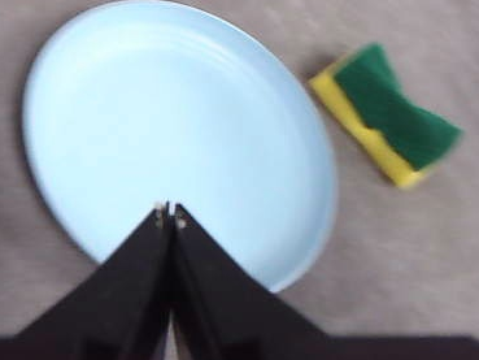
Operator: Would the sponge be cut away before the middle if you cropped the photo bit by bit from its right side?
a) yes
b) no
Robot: a)
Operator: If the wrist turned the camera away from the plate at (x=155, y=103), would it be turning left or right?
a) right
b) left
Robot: a)
